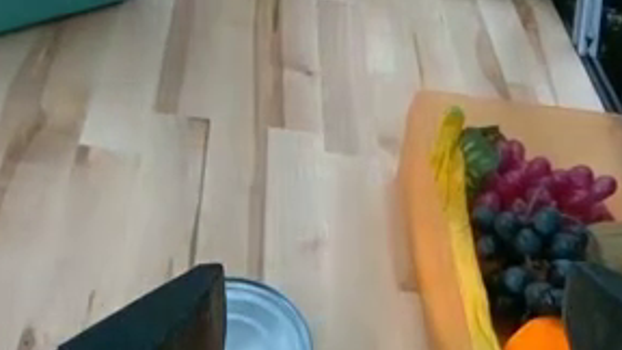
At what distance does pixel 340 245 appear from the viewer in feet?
1.554

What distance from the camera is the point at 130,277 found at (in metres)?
0.424

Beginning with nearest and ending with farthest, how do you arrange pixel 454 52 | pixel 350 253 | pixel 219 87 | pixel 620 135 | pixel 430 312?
pixel 430 312 < pixel 350 253 < pixel 620 135 < pixel 219 87 < pixel 454 52

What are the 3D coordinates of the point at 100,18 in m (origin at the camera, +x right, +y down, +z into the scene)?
(-0.177, -0.132, 0.593)

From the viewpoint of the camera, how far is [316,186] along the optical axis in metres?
0.509

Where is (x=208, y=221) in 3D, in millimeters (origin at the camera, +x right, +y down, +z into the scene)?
(-67, 31, 466)

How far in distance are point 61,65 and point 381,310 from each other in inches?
12.08

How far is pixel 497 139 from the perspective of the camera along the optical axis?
1.656 feet

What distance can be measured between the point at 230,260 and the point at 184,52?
214 millimetres

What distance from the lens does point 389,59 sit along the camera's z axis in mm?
639

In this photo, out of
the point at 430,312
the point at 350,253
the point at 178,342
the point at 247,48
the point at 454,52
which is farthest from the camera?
the point at 454,52

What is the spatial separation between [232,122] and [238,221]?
0.098 metres

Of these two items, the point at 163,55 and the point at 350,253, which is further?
the point at 163,55

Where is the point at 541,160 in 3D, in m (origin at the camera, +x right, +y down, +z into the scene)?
(0.161, -0.010, 0.482)

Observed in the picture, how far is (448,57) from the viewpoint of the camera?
0.662 metres

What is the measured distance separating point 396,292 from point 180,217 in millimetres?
150

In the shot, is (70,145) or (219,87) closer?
(70,145)

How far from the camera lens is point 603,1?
0.795 metres

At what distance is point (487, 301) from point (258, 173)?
0.182 meters

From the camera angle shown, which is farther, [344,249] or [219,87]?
[219,87]

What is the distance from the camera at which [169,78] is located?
55.8 centimetres

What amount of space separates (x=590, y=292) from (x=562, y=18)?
0.738 meters

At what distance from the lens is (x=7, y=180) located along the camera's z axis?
456 mm
